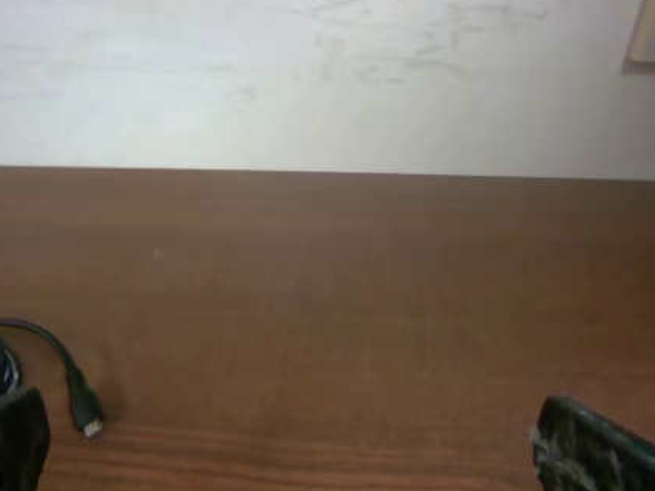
Guess how far the surface at (575,416) is from the lens. 3.4 inches
Pick the nearer of the surface at (476,164) and the surface at (51,283). The surface at (51,283)
I need the actual distance from the surface at (541,318) to the surface at (575,416), not the on-screen one. 13.3 inches
i need the depth for the surface at (376,203) 22.1 inches
From where this photo was taken, how far away is the surface at (246,165)? 24.5 inches
Estimate how far from the lens the surface at (181,433) is. 11.5 inches
distance from camera to the surface at (541,318)? 15.7 inches
The surface at (246,165) from the surface at (376,203), distance? 6.9 inches
